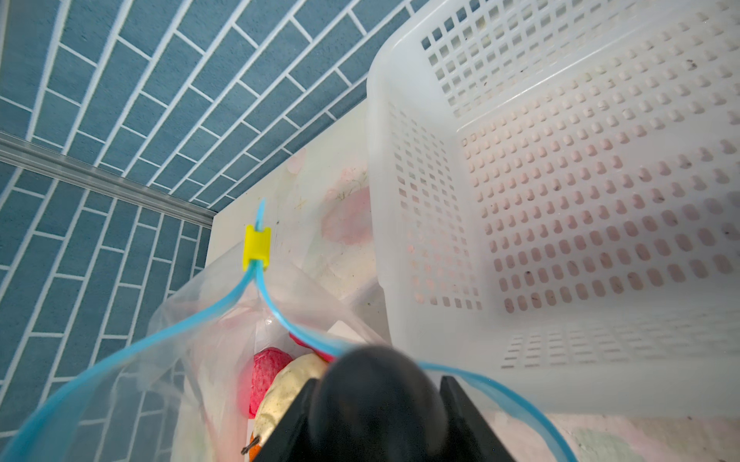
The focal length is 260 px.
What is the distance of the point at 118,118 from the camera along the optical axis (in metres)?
0.429

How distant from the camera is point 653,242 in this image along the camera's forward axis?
170mm

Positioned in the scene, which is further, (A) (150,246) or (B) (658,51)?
(A) (150,246)

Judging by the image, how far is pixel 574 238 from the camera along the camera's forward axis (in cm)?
19.6

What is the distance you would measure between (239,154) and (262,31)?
239mm

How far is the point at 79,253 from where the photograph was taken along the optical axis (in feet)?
1.557

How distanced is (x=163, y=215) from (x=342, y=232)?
518 mm

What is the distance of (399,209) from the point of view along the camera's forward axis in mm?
184

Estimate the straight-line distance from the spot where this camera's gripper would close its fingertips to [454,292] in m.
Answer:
0.112

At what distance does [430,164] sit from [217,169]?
0.502 meters

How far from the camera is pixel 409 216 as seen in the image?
0.191 metres

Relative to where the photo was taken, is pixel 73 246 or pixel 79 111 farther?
pixel 73 246

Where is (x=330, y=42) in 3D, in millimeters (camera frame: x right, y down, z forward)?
(-65, -260, 363)

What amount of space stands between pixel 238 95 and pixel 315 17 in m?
0.171

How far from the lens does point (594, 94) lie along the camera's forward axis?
0.704 ft

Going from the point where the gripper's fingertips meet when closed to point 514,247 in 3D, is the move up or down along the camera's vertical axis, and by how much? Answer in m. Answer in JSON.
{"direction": "up", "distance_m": 0.046}

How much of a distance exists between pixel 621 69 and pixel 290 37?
367mm

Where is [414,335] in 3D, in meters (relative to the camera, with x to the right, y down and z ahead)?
(0.021, 0.049, 0.145)

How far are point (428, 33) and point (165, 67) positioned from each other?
382mm

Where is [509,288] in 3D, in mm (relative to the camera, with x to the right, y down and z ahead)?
(109, 36, 214)

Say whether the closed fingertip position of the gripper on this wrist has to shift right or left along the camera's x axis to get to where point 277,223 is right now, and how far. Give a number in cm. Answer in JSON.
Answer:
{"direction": "left", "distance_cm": 17.2}

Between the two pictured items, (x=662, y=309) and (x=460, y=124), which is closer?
(x=662, y=309)

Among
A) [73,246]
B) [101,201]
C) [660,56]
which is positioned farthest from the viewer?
[101,201]

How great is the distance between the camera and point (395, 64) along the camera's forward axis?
23.0 centimetres

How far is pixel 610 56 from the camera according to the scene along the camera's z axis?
0.705 feet

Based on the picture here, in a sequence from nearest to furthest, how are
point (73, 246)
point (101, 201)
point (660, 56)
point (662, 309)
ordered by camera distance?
1. point (662, 309)
2. point (660, 56)
3. point (73, 246)
4. point (101, 201)

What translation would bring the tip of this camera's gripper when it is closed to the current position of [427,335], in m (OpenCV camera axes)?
(0.031, 0.001, 0.058)
